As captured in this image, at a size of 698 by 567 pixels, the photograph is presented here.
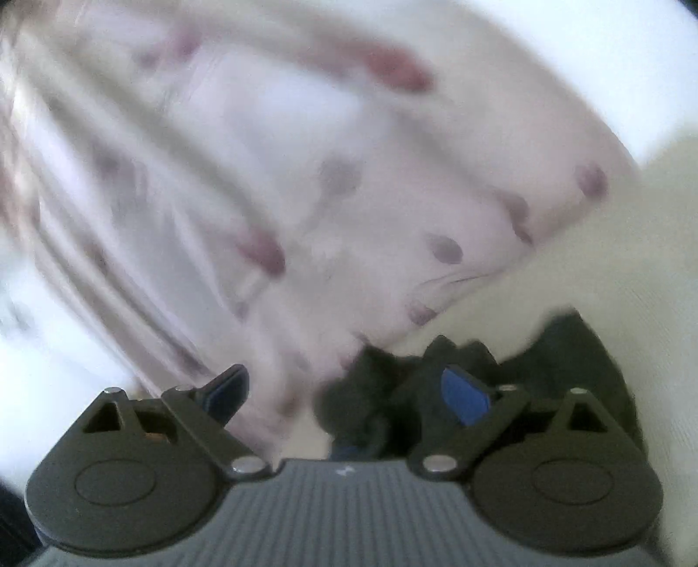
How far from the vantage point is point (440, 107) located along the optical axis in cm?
41.4

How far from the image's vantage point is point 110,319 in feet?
3.310

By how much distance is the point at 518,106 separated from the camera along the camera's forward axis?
39.0cm

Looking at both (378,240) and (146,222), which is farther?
(146,222)

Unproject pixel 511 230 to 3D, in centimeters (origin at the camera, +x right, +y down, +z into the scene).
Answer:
(29.4, -10.3, 52.4)

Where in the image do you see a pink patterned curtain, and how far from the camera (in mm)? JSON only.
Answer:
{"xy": [306, 175], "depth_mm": 575}

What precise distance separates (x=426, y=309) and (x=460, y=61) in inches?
18.73

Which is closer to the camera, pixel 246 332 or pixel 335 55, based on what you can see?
pixel 335 55

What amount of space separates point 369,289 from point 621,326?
0.488 metres

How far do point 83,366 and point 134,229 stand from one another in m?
1.058

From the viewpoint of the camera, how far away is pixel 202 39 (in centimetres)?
45.1

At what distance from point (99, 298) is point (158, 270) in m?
0.397

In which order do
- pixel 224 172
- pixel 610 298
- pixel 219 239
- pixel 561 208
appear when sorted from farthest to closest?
pixel 219 239 → pixel 224 172 → pixel 561 208 → pixel 610 298

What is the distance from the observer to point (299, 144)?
1.786 ft

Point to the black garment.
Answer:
[480,362]

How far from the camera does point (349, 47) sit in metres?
0.388

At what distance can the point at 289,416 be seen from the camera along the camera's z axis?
91.4cm

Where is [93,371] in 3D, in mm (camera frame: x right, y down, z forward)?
(-1278, 422, 1254)

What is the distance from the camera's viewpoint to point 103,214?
0.724 meters
